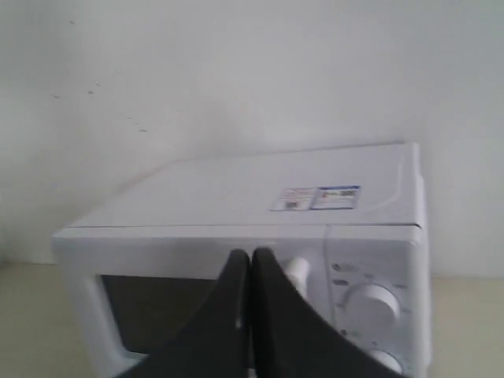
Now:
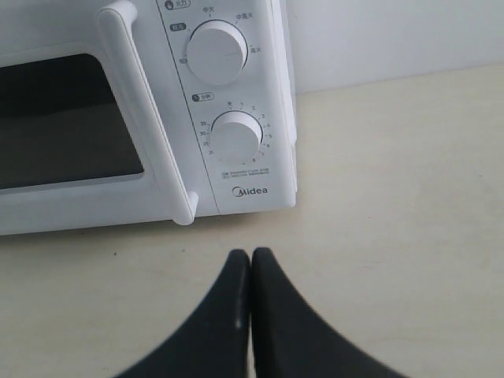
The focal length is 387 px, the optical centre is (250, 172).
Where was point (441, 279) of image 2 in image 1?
out of view
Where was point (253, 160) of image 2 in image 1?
out of view
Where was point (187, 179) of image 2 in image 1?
out of view
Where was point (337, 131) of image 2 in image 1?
[468, 337]
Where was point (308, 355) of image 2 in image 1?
on the gripper
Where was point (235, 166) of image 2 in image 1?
out of view
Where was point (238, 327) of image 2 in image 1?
on the gripper
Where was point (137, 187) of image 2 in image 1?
out of view
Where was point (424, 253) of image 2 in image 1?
out of view
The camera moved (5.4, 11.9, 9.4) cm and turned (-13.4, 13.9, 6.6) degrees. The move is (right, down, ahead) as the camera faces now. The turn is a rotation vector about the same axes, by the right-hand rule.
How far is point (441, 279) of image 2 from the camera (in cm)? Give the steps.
In image 1: out of view, so can't triangulate
Depth by eye: about 31.4 cm
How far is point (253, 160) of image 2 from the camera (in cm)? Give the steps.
In image 1: out of view, so can't triangulate
Depth by eye: about 35.8 cm
